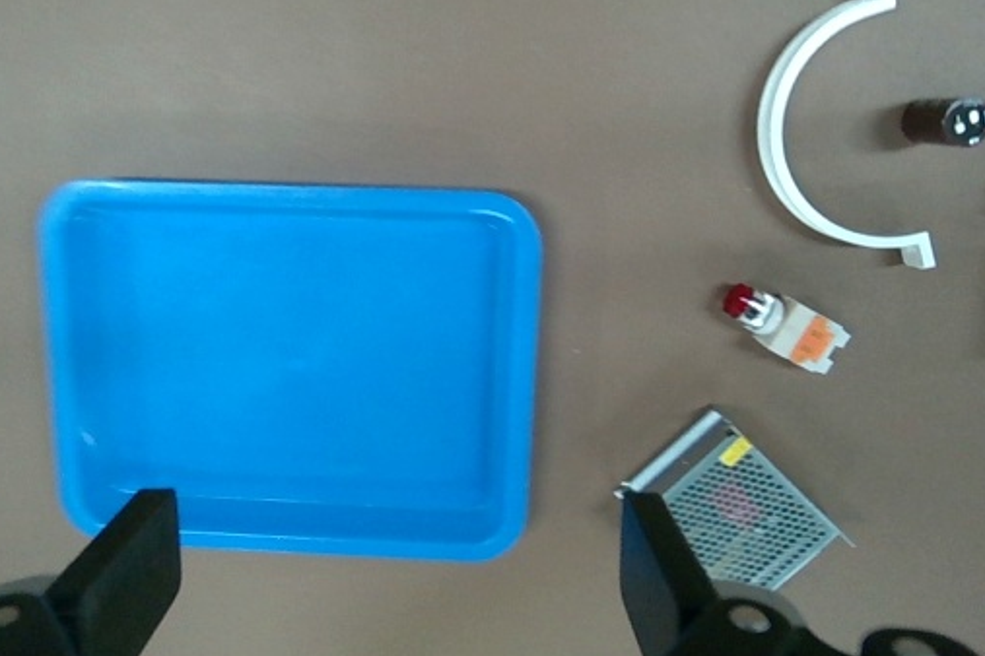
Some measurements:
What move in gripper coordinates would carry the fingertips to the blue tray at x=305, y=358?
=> The gripper should go 0.091 m to the left, 0.048 m down and 0.371 m forward.
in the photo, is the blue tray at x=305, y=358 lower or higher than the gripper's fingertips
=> The blue tray at x=305, y=358 is higher in the photo.
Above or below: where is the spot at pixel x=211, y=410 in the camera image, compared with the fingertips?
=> The spot at pixel x=211, y=410 appears above the fingertips in the camera image.
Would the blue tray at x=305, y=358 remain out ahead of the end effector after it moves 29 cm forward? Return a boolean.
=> True
